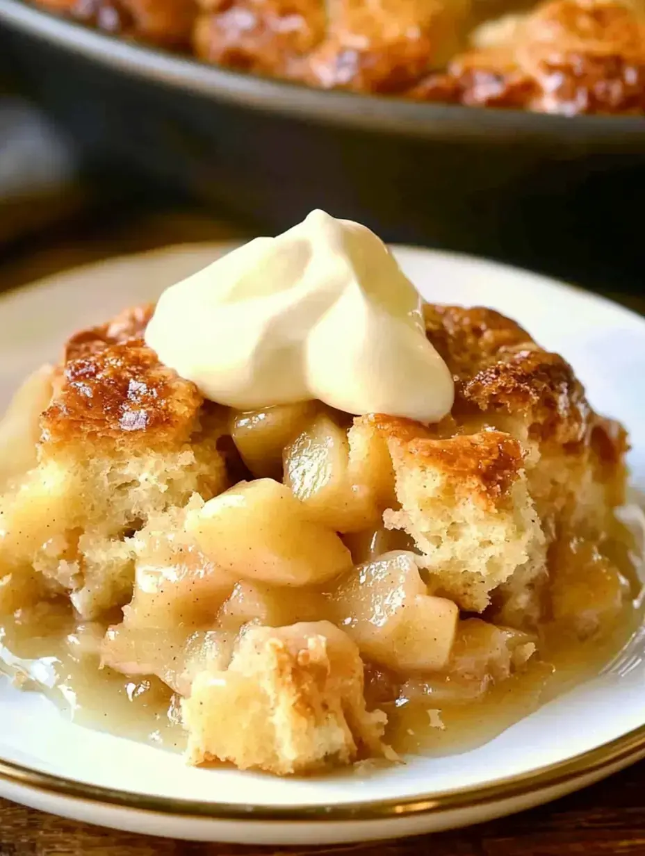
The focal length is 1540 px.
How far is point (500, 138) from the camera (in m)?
0.399
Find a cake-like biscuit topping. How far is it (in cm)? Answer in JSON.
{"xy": [119, 390], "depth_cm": 29.0}
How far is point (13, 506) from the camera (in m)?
0.288
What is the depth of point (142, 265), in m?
0.386
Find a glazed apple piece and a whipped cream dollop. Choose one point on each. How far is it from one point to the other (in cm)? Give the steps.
Glazed apple piece: pixel (266, 537), depth ≈ 26.7 cm
Whipped cream dollop: pixel (305, 326), depth ≈ 28.4 cm
Gap in the image plane ≈ 3.8 cm
Depth gap = 28.4 − 26.7 = 1.7 cm
Total distance = √(gap in the image plane² + depth gap²) = √(3.8² + 1.7²) = 4.2 cm
